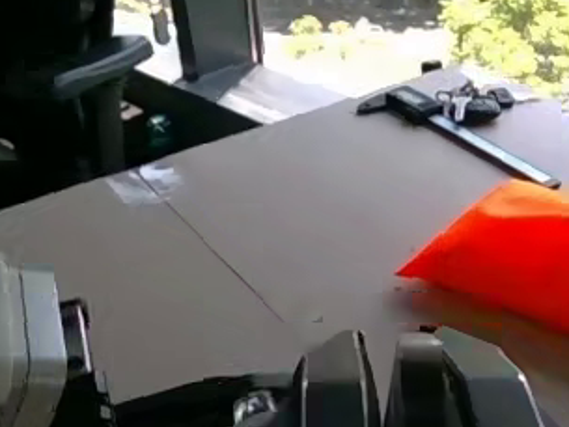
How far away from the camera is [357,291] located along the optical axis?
0.498 metres

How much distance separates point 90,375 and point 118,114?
0.860m

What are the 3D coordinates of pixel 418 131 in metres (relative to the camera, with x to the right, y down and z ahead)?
(0.130, -0.077, 0.717)

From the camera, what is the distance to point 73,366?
0.220 metres

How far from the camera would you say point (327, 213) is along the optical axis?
59.5cm

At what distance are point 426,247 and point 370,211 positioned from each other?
4.18 inches

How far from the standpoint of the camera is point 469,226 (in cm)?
48.3

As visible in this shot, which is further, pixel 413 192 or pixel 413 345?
pixel 413 192

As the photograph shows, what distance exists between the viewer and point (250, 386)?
0.247m

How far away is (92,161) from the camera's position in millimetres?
1049

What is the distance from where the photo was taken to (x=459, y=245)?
1.563 ft

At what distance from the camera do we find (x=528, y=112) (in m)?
0.725

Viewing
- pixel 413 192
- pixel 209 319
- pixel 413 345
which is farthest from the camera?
pixel 413 192

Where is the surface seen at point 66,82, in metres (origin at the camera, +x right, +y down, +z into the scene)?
(-0.268, -0.158, 0.946)

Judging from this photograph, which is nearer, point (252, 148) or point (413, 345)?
point (413, 345)

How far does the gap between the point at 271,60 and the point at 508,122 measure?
3.140 ft

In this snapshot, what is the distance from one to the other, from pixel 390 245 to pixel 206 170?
215 mm

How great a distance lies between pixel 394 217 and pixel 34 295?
407 millimetres

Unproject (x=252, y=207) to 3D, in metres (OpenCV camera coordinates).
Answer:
(-0.025, -0.003, 0.617)

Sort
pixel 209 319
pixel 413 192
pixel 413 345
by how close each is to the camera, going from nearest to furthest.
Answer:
pixel 413 345 → pixel 209 319 → pixel 413 192

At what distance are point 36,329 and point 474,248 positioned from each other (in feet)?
1.090

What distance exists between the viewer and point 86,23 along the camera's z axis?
110.7 centimetres

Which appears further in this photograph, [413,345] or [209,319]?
[209,319]
